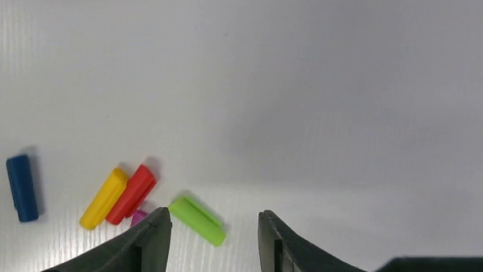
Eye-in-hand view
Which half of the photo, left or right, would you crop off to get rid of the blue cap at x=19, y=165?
left
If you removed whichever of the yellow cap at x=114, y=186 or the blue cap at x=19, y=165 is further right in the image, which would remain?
the blue cap
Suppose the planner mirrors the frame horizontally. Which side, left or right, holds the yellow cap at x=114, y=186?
right
